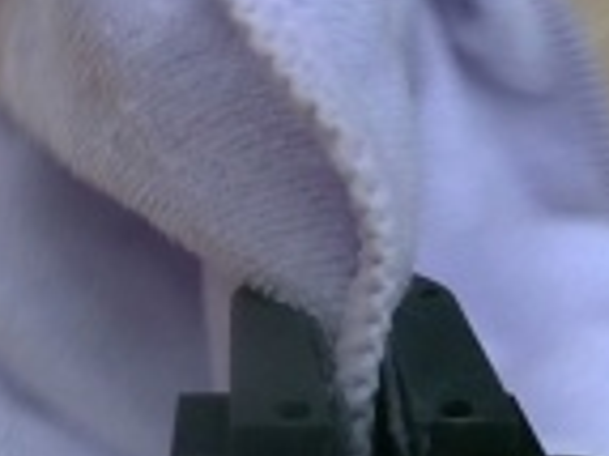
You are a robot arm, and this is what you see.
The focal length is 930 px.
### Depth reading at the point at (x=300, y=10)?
approx. 8.8 centimetres

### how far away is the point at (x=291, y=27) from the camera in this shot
approx. 8.7 centimetres

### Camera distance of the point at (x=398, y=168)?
approx. 9.1 centimetres

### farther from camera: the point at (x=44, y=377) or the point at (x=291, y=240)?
the point at (x=44, y=377)

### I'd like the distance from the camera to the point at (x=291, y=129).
approx. 9.0 centimetres

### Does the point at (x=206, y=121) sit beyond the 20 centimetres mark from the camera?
no

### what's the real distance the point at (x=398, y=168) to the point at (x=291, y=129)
approx. 1.1 centimetres

